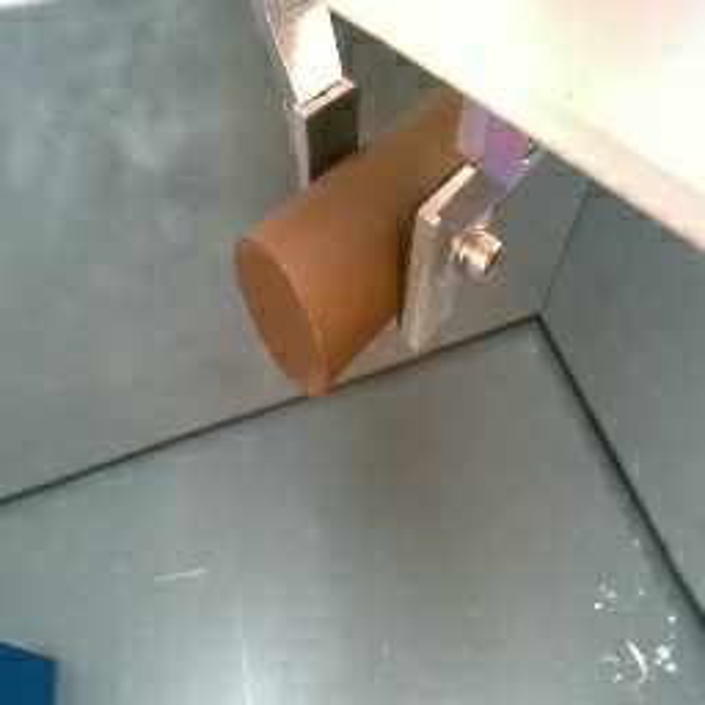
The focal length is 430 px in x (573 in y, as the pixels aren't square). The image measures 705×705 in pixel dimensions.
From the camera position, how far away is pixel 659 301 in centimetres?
27.8

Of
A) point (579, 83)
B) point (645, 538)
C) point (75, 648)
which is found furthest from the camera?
point (645, 538)

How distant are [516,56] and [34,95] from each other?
0.915 ft

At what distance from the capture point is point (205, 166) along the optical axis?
0.875ft

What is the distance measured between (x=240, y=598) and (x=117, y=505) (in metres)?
0.097

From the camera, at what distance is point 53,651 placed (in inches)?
9.44

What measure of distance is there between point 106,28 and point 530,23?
264 mm

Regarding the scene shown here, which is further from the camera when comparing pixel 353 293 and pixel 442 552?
pixel 442 552

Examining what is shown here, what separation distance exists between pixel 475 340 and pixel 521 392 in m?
0.046

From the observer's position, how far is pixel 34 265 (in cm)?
25.6

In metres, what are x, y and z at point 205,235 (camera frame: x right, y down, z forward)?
(-0.088, -0.057, 0.273)

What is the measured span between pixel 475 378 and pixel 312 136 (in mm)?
218

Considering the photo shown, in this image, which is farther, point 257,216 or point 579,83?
point 257,216

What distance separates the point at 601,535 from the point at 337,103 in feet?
0.824

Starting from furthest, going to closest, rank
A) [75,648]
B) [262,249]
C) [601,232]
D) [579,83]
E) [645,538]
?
1. [601,232]
2. [645,538]
3. [75,648]
4. [262,249]
5. [579,83]

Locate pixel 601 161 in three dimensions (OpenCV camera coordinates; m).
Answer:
(0.038, -0.022, 0.064)

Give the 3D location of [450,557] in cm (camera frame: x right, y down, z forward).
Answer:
(6.4, 9.2, 26.1)

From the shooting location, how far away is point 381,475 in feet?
0.936

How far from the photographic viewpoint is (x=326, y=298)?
11.9cm

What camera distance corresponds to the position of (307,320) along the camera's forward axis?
4.63 inches

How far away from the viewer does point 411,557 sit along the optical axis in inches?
10.27

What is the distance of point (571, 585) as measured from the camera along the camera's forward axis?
252mm

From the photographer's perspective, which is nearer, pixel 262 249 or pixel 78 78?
pixel 262 249
